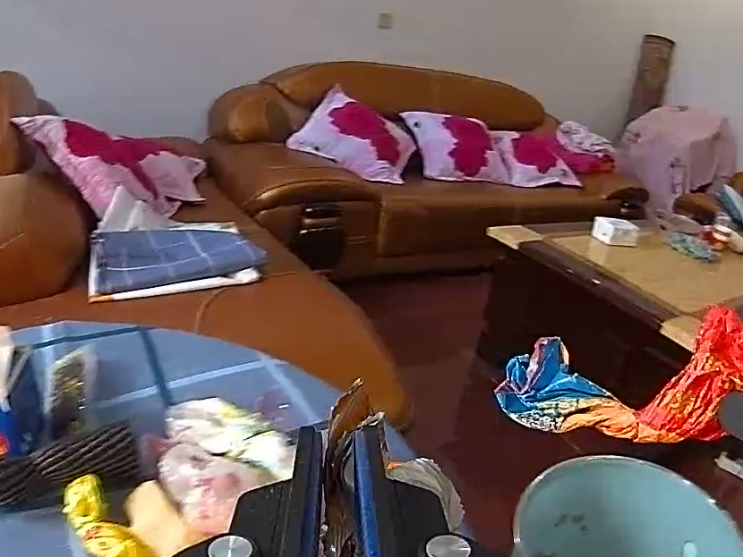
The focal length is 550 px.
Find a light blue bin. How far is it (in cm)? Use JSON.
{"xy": [601, 517], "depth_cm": 47.9}
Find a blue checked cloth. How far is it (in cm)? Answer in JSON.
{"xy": [143, 258], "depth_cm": 117.6}
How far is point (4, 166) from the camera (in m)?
1.13
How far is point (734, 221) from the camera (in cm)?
257.1
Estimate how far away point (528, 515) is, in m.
0.41
